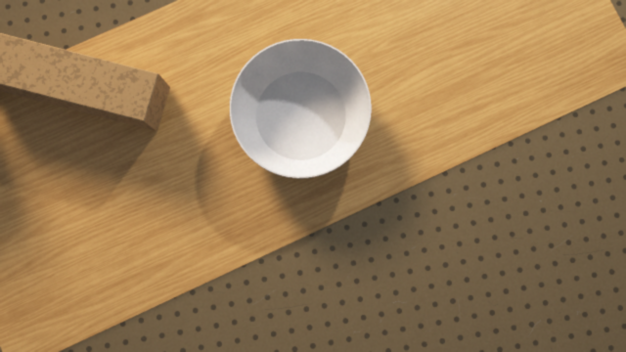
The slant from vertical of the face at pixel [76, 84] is 90 degrees.
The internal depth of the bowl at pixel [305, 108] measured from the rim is 3 centimetres.
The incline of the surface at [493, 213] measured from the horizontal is 0 degrees.
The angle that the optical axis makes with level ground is 83 degrees.
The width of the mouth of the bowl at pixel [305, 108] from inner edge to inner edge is 12 centimetres.
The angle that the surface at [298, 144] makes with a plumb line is 90 degrees.
